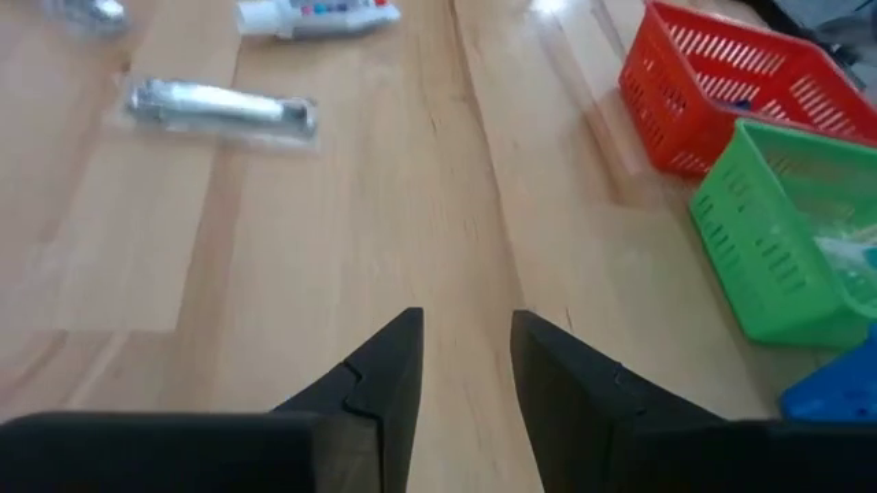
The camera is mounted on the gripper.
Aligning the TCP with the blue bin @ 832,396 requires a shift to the right.
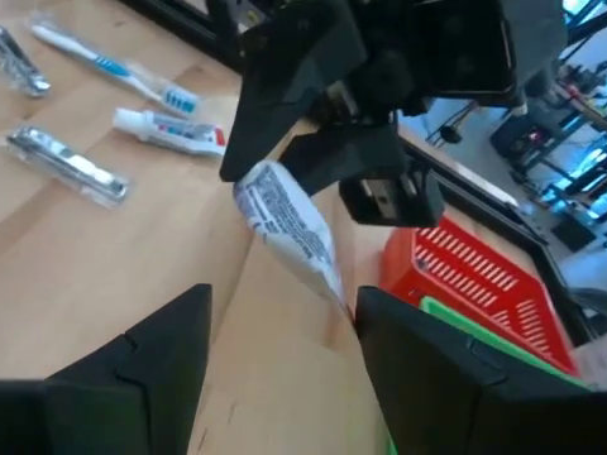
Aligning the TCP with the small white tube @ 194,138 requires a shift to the left.
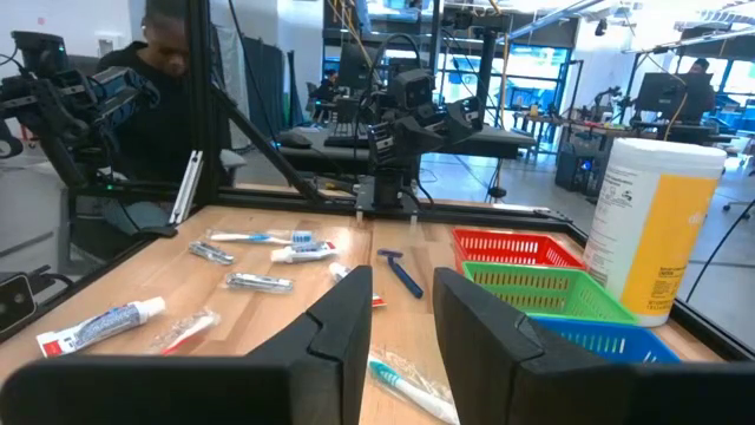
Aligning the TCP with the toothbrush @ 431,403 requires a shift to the right.
